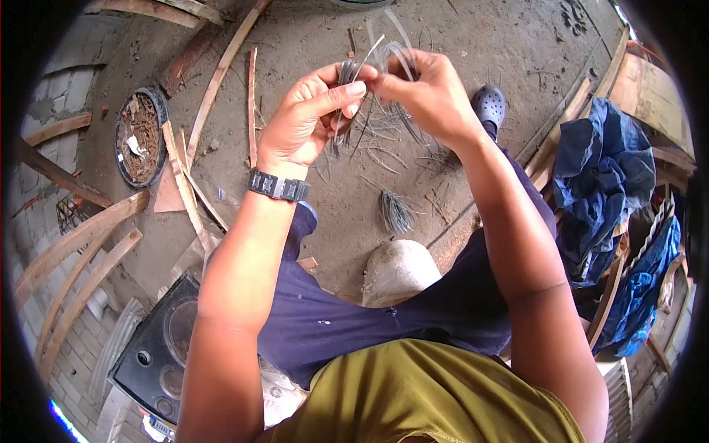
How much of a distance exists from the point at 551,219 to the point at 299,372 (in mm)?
525

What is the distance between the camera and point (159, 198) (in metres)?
0.79

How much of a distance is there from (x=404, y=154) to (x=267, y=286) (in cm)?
62.1

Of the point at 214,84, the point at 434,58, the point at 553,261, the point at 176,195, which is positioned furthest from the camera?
the point at 176,195

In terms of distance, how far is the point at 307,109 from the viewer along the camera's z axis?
0.19m

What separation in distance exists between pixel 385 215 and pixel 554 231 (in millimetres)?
566

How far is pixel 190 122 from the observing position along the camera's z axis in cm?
65.7

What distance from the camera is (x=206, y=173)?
75.4 centimetres

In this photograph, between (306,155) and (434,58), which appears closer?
(434,58)

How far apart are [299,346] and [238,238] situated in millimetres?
215

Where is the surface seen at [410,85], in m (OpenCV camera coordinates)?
(0.051, -0.133, 0.180)

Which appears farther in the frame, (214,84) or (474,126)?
(214,84)

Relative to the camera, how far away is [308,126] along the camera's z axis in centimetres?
20.4

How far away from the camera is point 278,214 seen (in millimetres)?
249

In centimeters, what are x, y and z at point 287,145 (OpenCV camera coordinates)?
(-6.9, -8.3, 21.5)

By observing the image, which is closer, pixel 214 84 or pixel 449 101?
pixel 449 101

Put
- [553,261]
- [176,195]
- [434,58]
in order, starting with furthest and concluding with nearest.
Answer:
[176,195] → [553,261] → [434,58]

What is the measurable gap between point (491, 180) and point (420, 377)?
23.5 cm

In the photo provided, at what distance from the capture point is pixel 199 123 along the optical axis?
0.65 m

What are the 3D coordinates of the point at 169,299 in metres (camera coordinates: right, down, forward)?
(-0.905, 0.352, 0.782)

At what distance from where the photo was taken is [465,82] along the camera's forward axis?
0.60m

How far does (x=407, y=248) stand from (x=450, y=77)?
66.0 centimetres

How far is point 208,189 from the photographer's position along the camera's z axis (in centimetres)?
78.3
